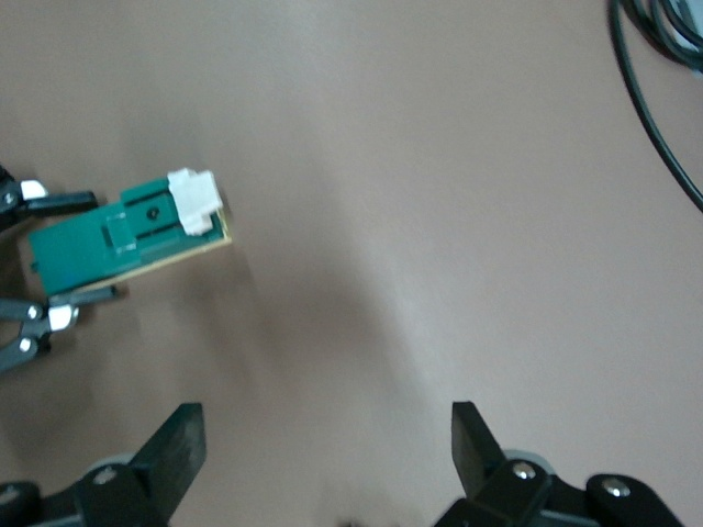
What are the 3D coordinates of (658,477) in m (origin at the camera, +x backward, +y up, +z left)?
(-0.291, -0.147, -0.210)

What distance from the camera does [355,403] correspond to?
294mm

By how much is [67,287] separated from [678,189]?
1.396 ft

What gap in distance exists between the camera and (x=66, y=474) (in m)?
0.290

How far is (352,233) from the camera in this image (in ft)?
0.987

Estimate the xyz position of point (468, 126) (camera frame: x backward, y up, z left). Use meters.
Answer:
(-0.306, 0.100, -0.082)

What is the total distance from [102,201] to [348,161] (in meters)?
0.178

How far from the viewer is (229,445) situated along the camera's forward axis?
292mm

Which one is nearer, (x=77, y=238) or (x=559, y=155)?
(x=77, y=238)

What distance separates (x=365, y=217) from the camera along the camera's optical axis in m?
0.302

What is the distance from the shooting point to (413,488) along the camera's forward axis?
11.43 inches

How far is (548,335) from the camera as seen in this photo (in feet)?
0.976

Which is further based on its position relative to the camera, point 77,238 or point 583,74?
point 583,74

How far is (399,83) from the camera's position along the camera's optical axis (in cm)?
30.8

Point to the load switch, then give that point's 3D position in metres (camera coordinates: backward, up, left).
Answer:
(110, 237), at (-0.271, 0.018, 0.157)

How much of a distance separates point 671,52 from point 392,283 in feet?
0.857

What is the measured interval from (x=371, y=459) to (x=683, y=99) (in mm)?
343
